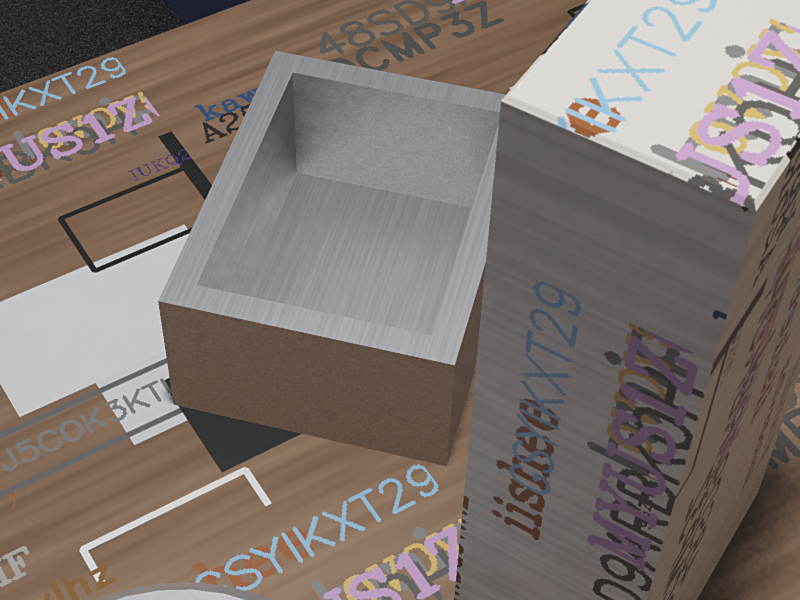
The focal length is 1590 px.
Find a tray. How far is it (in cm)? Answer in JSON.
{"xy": [346, 240], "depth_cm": 43.2}
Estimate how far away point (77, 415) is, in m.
0.396
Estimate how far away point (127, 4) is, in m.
1.766
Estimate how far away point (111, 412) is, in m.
0.397
